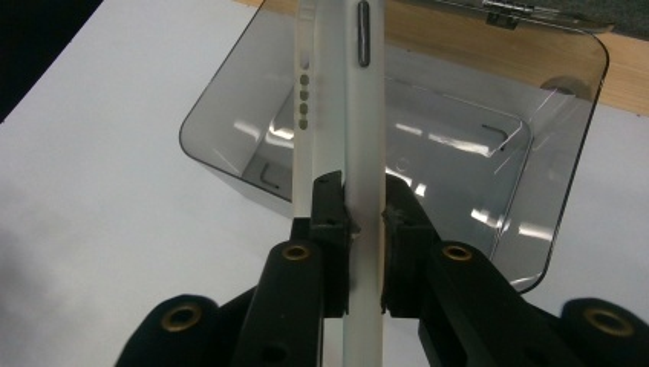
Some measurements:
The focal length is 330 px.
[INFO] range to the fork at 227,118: not in the image
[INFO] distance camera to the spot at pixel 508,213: 265 millimetres
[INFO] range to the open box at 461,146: 290 millimetres
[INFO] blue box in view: no
